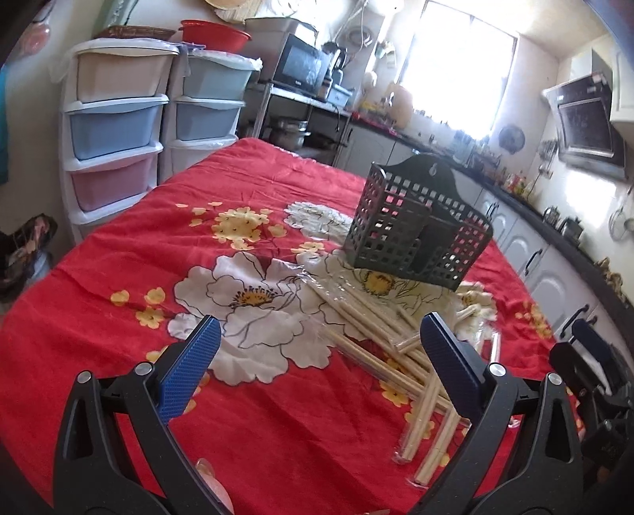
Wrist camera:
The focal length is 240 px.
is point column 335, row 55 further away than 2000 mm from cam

no

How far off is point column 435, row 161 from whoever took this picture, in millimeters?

290 mm

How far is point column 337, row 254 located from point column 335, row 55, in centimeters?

154.9 cm

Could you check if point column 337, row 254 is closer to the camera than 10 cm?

no

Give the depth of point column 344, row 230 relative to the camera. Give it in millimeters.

361 mm

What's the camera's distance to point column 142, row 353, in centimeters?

12.7 cm

